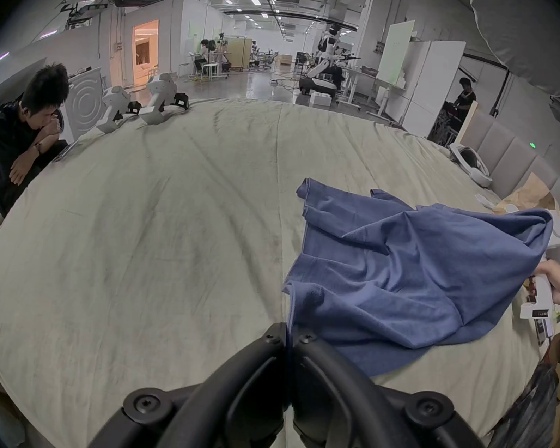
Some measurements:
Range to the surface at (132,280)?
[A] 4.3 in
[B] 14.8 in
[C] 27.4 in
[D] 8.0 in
[D] 8.0 in
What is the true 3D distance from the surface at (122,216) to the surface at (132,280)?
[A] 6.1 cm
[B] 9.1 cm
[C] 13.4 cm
[C] 13.4 cm
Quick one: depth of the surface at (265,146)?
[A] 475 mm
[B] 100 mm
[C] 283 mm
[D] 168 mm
[A] 475 mm
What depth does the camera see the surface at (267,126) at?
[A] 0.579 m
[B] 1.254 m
[A] 0.579 m
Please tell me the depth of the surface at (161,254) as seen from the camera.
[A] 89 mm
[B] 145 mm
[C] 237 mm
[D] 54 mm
[C] 237 mm
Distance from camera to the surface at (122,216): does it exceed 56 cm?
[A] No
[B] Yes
[A] No
